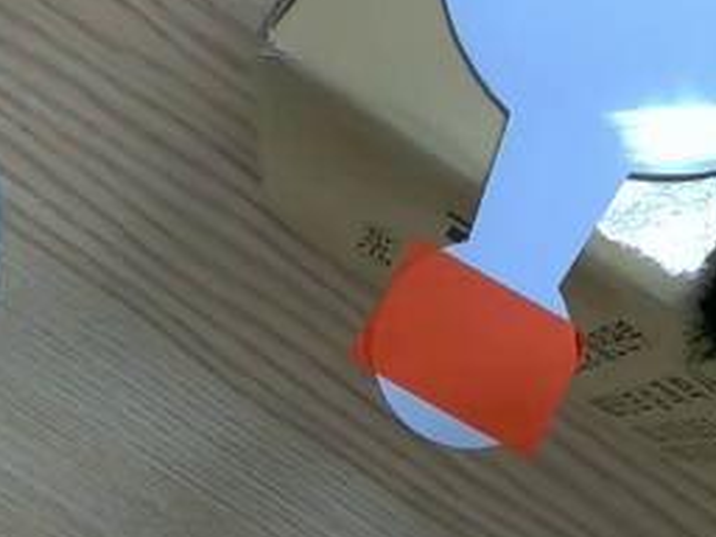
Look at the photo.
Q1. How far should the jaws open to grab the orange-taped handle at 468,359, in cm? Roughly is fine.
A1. It's about 2 cm across.

